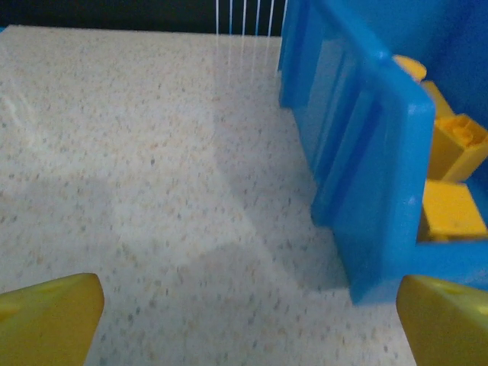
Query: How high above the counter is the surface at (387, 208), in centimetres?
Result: 7.7
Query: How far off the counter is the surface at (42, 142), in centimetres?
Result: 0.0
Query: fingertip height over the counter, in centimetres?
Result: 7.2
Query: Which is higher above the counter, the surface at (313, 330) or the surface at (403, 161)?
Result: surface at (403, 161)
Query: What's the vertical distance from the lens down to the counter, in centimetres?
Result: 16.3
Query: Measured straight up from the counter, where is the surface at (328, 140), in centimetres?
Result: 6.3
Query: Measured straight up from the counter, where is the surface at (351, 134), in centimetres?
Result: 8.1
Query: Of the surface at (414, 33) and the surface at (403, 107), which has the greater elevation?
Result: surface at (403, 107)
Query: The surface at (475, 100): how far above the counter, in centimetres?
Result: 4.8
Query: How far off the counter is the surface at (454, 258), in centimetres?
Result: 5.7
